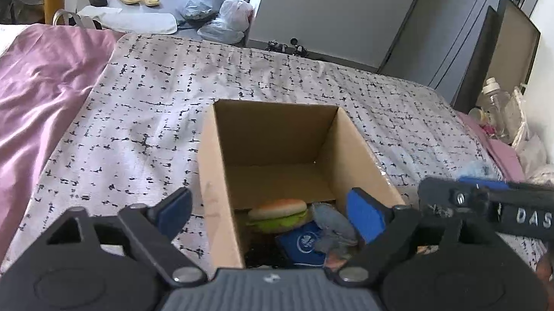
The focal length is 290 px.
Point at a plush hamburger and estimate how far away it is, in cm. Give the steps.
Pixel: (279, 216)
Endpoints: (248, 224), (306, 209)
Span in pixels = sqrt((306 - 248)^2 + (224 - 209)^2) = 60 px
True span: about 6.2 cm
Depth = focal length * true span / span in pixels = 290 * 6.2 / 60 = 30.0 cm
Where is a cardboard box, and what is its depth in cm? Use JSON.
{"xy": [260, 152], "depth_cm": 35.6}
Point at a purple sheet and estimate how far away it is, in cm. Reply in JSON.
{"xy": [29, 97], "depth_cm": 33.3}
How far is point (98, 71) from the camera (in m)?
0.438
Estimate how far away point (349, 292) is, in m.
0.053
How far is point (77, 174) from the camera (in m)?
0.279
